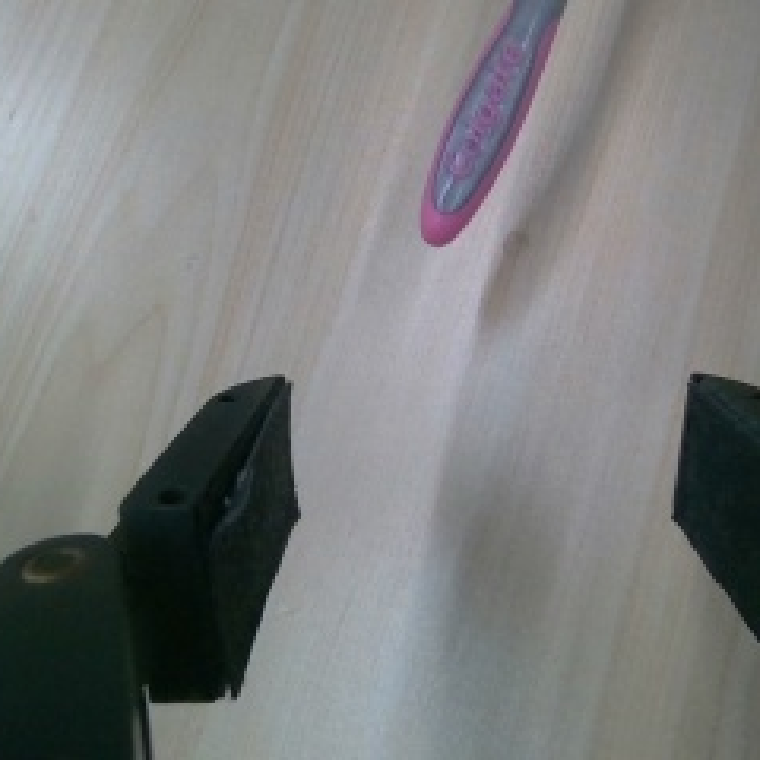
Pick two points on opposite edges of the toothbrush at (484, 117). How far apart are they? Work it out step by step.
Physical size ≈ 1.2 cm
Opposite edges: (458, 105), (516, 131)
Size in pixels = √((516 − 458)² + (131 − 105)²) = 64 px
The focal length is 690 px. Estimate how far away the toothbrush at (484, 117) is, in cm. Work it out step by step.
Distance = focal length × physical size ÷ size in pixels = 690 × 1.2 ÷ 64 = 12.9 cm
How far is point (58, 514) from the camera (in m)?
0.18
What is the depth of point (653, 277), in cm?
15.5
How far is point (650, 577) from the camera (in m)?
0.14
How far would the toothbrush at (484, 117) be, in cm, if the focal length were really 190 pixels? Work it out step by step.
Distance = focal length × physical size ÷ size in pixels = 190 × 1.2 ÷ 64 = 3.6 cm
